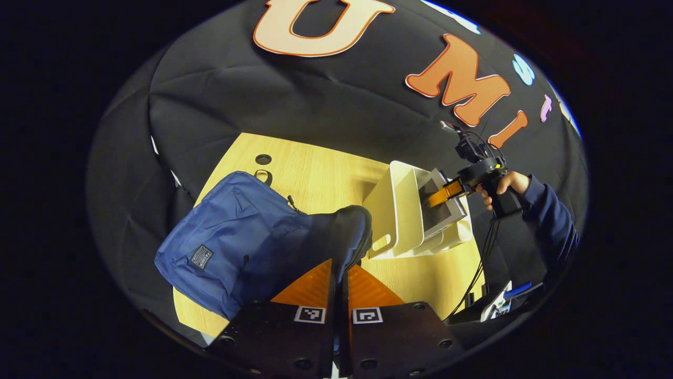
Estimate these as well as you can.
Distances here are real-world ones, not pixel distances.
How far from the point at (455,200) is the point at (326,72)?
About 0.489 m.

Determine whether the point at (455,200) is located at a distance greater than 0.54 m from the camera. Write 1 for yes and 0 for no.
0

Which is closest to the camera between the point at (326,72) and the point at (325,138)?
I'd say the point at (326,72).

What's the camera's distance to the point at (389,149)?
It's roughly 0.638 m from the lens.

